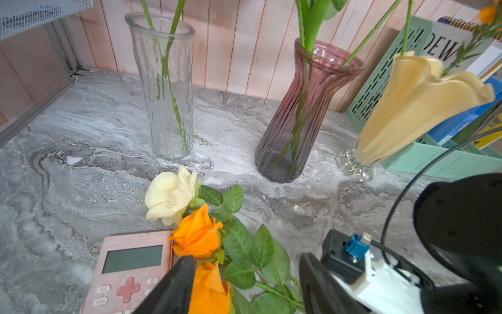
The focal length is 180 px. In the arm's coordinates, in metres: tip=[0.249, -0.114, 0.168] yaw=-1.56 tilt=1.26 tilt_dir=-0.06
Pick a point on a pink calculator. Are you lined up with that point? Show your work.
Pink calculator: pixel (135, 258)
Spot straight below the gripper: (222, 297)
Offset right in the picture ≈ -0.102 m
Offset up in the picture ≈ 0.037 m
Picture right, in the arm's axes = (cos(yaw), sin(yaw)) = (cos(-1.56), sin(-1.56)) = (0.011, -1.000)
Picture up, in the arm's axes = (-sin(yaw), cos(yaw)) = (1.000, 0.011)
Move = offset right × picture right + offset up × picture up = -0.102 × (0.011, -1.000) + 0.037 × (1.000, 0.011) = (0.036, 0.102) m
New position = tip + move = (0.249, -0.114) + (0.036, 0.102) = (0.285, -0.012) m
Distance to move = √(0.036² + 0.102²) = 0.108 m
Lined up (within 0.02 m)? 0.108 ≥ 0.02, so no
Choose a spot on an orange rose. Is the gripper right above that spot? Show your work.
Orange rose: pixel (196, 238)
Spot straight below the gripper: (222, 297)
Offset right in the picture ≈ -0.033 m
Offset up in the picture ≈ 0.047 m
Picture right, in the arm's axes = (cos(yaw), sin(yaw)) = (cos(-1.56), sin(-1.56)) = (0.011, -1.000)
Picture up, in the arm's axes = (-sin(yaw), cos(yaw)) = (1.000, 0.011)
Move = offset right × picture right + offset up × picture up = -0.033 × (0.011, -1.000) + 0.047 × (1.000, 0.011) = (0.047, 0.034) m
New position = tip + move = (0.249, -0.114) + (0.047, 0.034) = (0.296, -0.080) m
Distance to move = √(0.047² + 0.034²) = 0.058 m
Lined up (within 0.02 m)? 0.058 ≥ 0.02, so no
